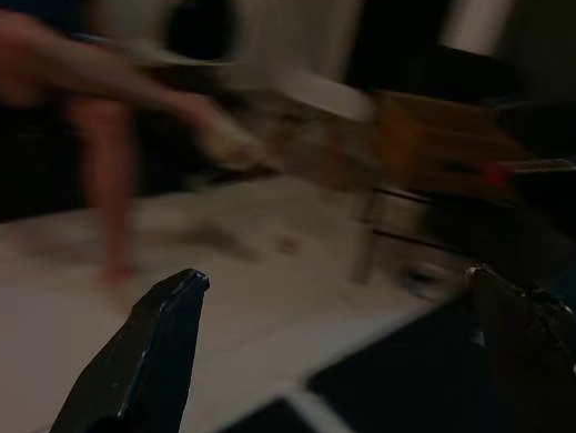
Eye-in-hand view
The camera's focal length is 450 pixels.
Q1. is the camera less than 18 centimetres away from the spot at pixel (x=179, y=284)
A1. Yes.

Q2. I want to know how far the spot at pixel (x=199, y=118) is from the camera. (Unit: centimetres) Digits only.
A2. 113.7

Q3. Estimate the distance from the camera to the spot at pixel (x=527, y=368). (Unit: centimetres) Digits only.
A3. 7.9

Q4. For the spot at pixel (x=529, y=348) and the spot at pixel (x=110, y=192), which is farther from the camera?
A4. spot at pixel (x=110, y=192)

Q5. Tell me if the spot at pixel (x=184, y=352) is nearer to the camera than 20 centimetres.
A5. Yes.

Q6. Tell me the distance between the camera and the spot at pixel (x=84, y=120). (Unit: centimetres) Digits only.
A6. 102.6

